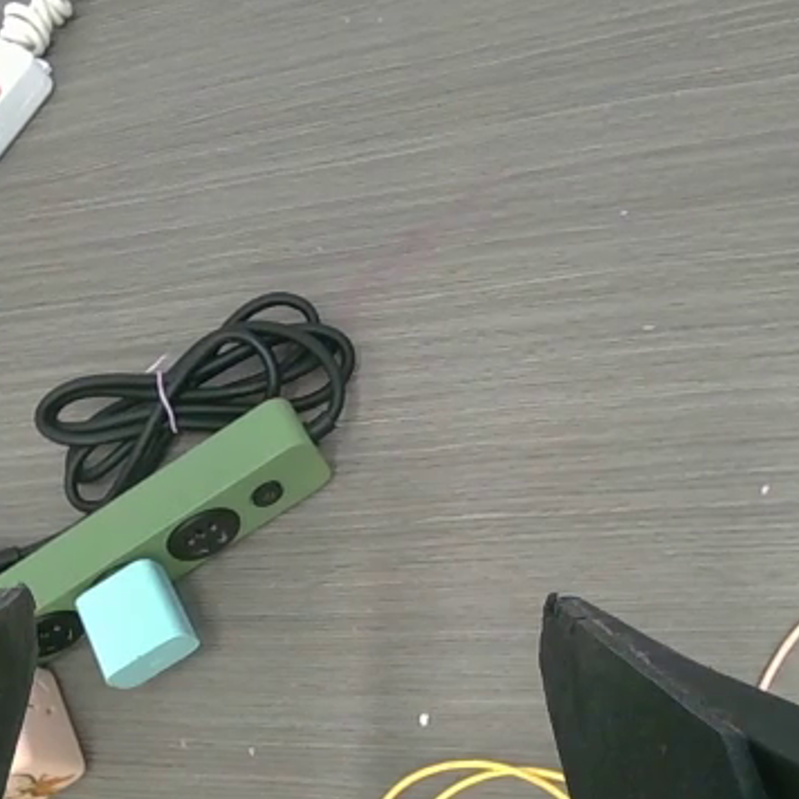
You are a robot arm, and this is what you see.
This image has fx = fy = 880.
### If someone named the wrong side of the green power strip seen at (261, 465) for the light-blue plug seen at (131, 611) from the camera's view, which side would a correction say: right or left? Format: JSON
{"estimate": "left"}

### Suppose a camera move to centre the green power strip seen at (261, 465) is too large. Which side of centre will the green power strip seen at (261, 465) end up on, left or right? Format: JSON
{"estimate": "right"}

### If this photo were printed on thin paper and viewed from the back against a light, which side would the light-blue plug seen at (131, 611) be on, left or right? Format: JSON
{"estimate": "right"}

